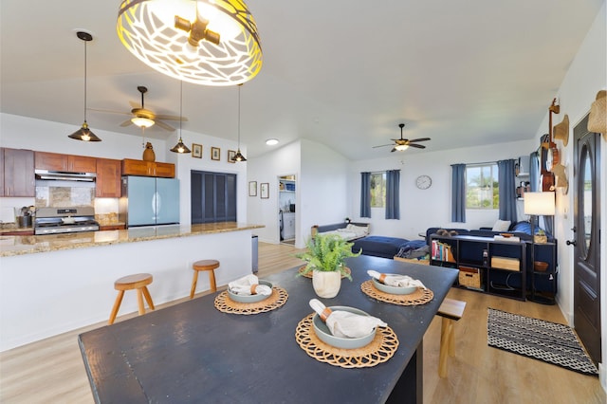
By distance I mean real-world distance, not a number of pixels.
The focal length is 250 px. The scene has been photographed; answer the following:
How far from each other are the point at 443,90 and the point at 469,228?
415cm

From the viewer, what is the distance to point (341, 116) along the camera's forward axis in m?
5.19

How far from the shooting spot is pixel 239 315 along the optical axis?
116cm

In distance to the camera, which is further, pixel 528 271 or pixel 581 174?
pixel 528 271

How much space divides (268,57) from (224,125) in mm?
2342

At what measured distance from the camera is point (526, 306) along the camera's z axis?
3.06 m

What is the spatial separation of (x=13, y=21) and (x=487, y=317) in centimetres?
508

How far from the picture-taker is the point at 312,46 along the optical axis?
2.72 metres

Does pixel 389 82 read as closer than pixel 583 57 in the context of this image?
No

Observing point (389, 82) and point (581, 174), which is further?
point (389, 82)

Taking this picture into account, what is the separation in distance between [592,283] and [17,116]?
727 centimetres

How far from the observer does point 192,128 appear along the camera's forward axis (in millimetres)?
4992

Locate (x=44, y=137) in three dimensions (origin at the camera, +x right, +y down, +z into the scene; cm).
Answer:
(-422, -104, 412)

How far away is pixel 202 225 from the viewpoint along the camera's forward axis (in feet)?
13.2

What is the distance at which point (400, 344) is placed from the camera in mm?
924

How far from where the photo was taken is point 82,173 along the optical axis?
14.3ft

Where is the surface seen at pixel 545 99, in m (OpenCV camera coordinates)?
(3.49, -1.48, 3.64)

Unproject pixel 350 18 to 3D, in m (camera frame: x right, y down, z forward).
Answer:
(0.41, -1.62, 2.23)

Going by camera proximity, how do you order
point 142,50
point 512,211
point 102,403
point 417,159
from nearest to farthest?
point 102,403 < point 142,50 < point 512,211 < point 417,159

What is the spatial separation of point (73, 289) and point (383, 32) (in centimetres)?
392

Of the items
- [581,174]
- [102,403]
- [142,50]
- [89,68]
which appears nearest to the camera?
[102,403]

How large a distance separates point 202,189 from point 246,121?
5.61ft

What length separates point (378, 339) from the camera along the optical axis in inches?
37.0
